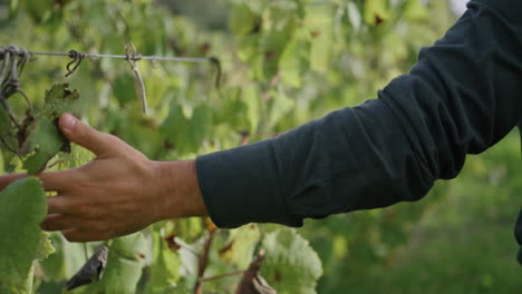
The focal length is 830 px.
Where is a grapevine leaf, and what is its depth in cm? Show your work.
Position in the image: (46, 129)
Opposite edges: (27, 170), (66, 84)
Span in the image = √((66 - 27)² + (170 - 84)²) = 94 px
Real span ≈ 9.2 cm
Depth = focal length × real span / span in the image = 830 × 9.2 / 94 = 81.2 cm
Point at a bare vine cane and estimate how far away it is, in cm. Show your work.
Position in the image: (136, 71)
Opposite edges: (129, 43), (146, 113)
Span in the image = √((146 - 129)² + (113 - 43)²) = 72 px
Real span ≈ 8.3 cm
Depth = focal length × real span / span in the image = 830 × 8.3 / 72 = 95.7 cm
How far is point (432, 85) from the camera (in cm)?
87.0
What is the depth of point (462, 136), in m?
0.87
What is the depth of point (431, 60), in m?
0.89
